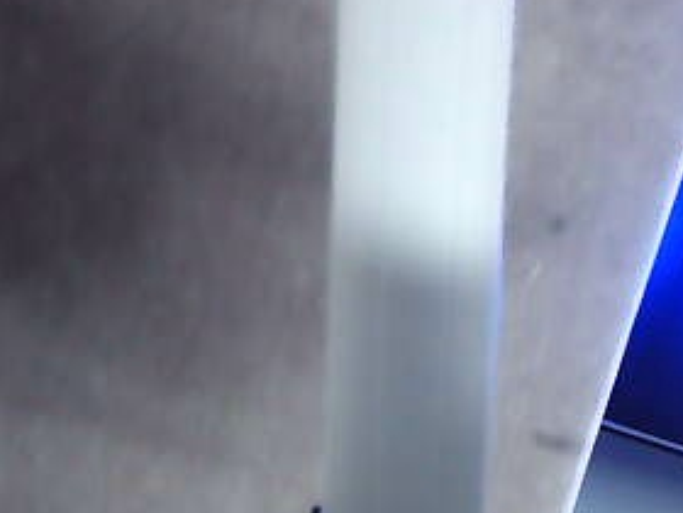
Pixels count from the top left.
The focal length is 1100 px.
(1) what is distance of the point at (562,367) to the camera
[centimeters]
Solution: about 23.0 centimeters
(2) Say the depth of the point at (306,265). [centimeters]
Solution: about 23.0 centimeters
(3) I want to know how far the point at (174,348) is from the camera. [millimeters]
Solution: about 235 millimeters
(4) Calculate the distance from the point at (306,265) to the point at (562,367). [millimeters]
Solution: about 58 millimeters
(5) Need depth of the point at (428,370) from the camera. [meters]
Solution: about 0.109 meters
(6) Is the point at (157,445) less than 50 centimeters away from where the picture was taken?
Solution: yes
